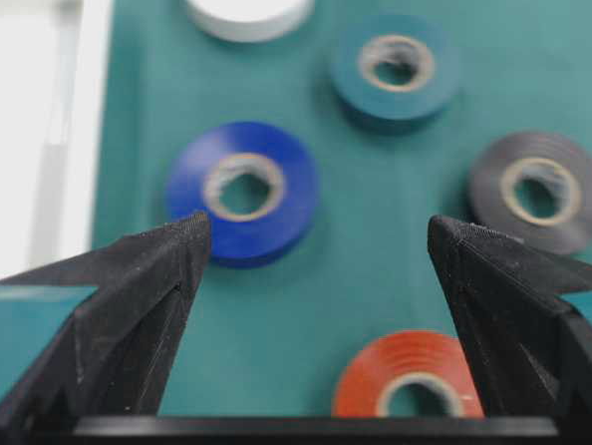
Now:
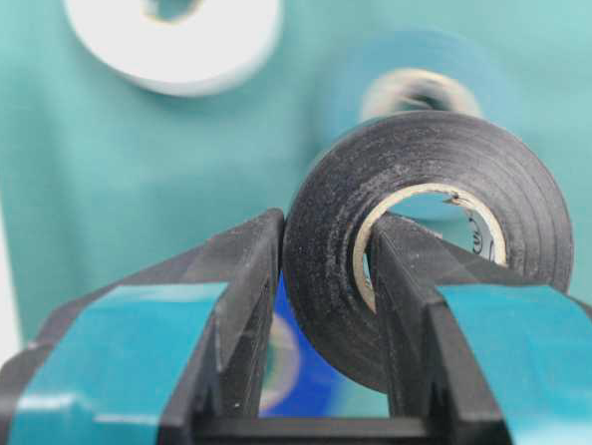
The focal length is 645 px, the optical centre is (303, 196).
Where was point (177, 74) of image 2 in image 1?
[241, 19]
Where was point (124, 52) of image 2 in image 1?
[207, 3]
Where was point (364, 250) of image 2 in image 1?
moved
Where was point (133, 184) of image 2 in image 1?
[195, 93]
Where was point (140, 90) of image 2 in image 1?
[208, 37]
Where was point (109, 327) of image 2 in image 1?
on the gripper
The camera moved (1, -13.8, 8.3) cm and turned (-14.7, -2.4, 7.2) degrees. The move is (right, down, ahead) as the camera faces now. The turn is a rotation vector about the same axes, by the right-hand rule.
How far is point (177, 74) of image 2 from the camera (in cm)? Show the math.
In image 1: (241, 19)
Lens distortion: small
Corrected for the turn = (241, 19) rotated by (14.7, 2.4, -7.2) degrees = (228, -166)
Shift in y = -166 − 74 = -240 px
Pixels from centre = -166 − 196 = -362 px
Depth = (focal length × move down − pixels from centre × move ahead) / shift = (645 × (-13.8) − (-362) × 8.3) / (-240) = (-8901 − (-3004.6)) / (-240) = -5896.4 / (-240) = 24.6 cm
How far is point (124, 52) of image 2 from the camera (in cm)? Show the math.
In image 1: (207, 3)
Lens distortion: small
Corrected for the turn = (207, 3) rotated by (14.7, 2.4, -7.2) degrees = (188, -180)
Shift in y = -180 − 52 = -232 px
Pixels from centre = -180 − 196 = -376 px
Depth = (focal length × move down − pixels from centre × move ahead) / shift = (645 × (-13.8) − (-376) × 8.3) / (-232) = (-8901 − (-3120.8)) / (-232) = -5780.2 / (-232) = 24.9 cm
